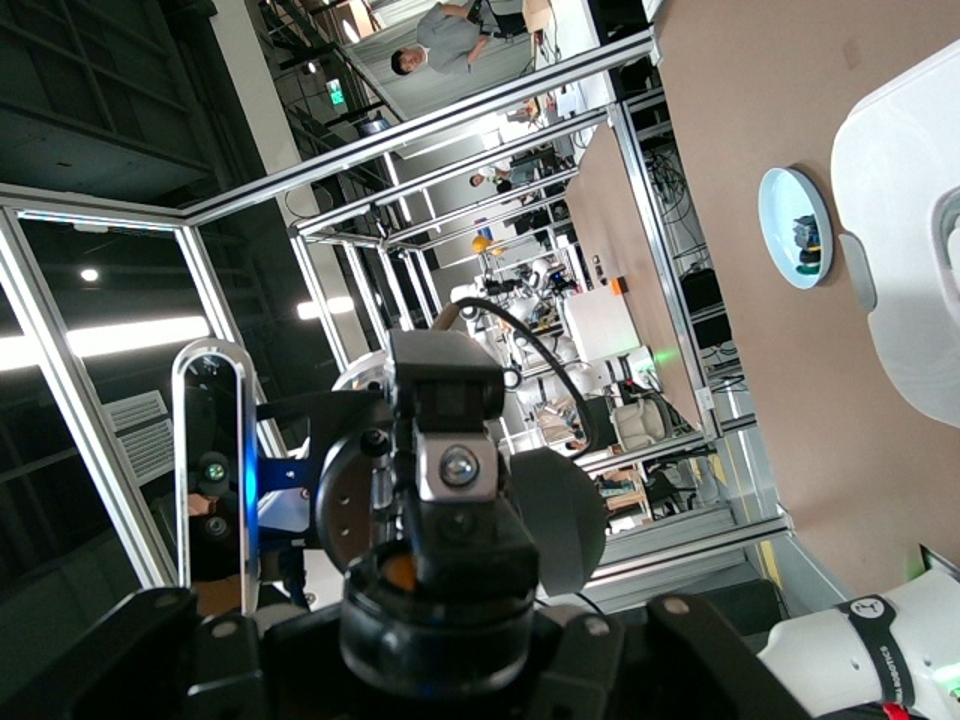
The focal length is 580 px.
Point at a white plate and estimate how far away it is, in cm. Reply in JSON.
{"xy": [788, 194], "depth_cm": 82.4}
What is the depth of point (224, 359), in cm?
26.0
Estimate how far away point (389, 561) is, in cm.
10.5
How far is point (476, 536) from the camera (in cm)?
10.4
